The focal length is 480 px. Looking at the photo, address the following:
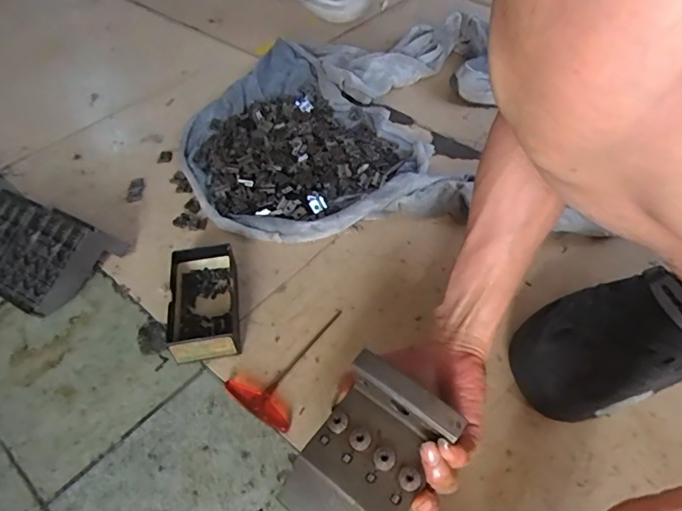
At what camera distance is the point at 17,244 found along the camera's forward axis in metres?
0.575

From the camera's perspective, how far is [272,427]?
0.458m

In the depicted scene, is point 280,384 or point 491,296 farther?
point 280,384

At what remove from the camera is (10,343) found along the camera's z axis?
0.538 m

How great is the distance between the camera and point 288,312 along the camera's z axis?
54.6 centimetres

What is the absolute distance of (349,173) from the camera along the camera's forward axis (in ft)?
2.279

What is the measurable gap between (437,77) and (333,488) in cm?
75.0

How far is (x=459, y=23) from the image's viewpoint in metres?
0.939

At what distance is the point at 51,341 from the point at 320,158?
41.8 centimetres

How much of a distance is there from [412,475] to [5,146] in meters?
0.822

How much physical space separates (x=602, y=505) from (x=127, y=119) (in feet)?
2.774

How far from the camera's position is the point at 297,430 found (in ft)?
1.498

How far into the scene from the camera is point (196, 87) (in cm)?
94.4

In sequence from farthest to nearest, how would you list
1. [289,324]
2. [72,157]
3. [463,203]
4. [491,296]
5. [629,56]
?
[72,157]
[463,203]
[289,324]
[491,296]
[629,56]

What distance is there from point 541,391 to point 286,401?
241 millimetres

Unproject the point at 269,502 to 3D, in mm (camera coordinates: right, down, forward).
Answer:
(-62, 215, 417)

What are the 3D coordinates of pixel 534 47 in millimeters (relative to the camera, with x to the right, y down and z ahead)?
(71, -76, 173)

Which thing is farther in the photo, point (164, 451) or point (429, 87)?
point (429, 87)

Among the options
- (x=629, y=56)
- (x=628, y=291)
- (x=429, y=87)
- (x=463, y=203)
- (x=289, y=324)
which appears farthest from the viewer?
(x=429, y=87)

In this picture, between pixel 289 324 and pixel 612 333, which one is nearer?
pixel 612 333

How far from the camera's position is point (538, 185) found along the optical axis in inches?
15.71

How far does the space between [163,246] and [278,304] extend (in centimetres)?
18.6

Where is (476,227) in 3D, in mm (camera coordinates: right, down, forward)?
(121, -25, 423)
